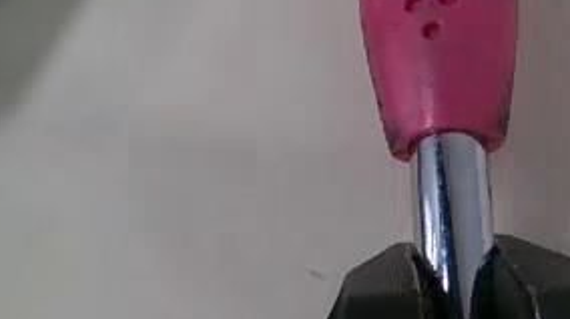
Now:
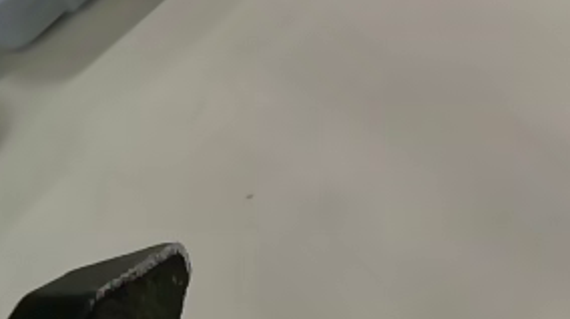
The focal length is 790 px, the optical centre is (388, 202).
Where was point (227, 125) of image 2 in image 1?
[275, 166]
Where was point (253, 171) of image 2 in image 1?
[342, 245]
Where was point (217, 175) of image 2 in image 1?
[284, 263]
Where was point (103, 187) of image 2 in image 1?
[105, 317]
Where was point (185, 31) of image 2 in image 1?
[160, 5]
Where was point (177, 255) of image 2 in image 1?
on the gripper
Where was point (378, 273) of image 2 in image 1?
out of view
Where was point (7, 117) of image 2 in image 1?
out of view
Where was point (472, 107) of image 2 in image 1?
out of view
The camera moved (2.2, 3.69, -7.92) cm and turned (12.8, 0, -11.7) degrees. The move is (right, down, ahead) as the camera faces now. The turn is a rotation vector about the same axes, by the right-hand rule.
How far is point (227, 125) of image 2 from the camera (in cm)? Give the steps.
Match in image 1: (275, 166)
Lens distortion: small
With the camera's turn undone = (275, 166) rotated by (-12.8, 0, 11.7) degrees = (265, 320)
Shift in y = 320 - 125 = 195 px
Pixels from centre = 320 - 202 = 118 px
Depth = (focal length · move down - pixels from centre · move ahead) / shift = (790 · 3.69 - 118 · (-7.92)) / 195 = (2915.1 - (-934.56)) / 195 = 3849.66 / 195 = 19.7 cm
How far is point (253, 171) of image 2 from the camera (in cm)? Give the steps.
Match in image 1: (342, 245)
Lens distortion: small
With the camera's turn undone = (342, 245) rotated by (-12.8, 0, 11.7) degrees = (314, 415)
Shift in y = 415 - 171 = 244 px
Pixels from centre = 415 - 202 = 213 px
Depth = (focal length · move down - pixels from centre · move ahead) / shift = (790 · 3.69 - 213 · (-7.92)) / 244 = (2915.1 - (-1686.96)) / 244 = 4602.06 / 244 = 18.9 cm
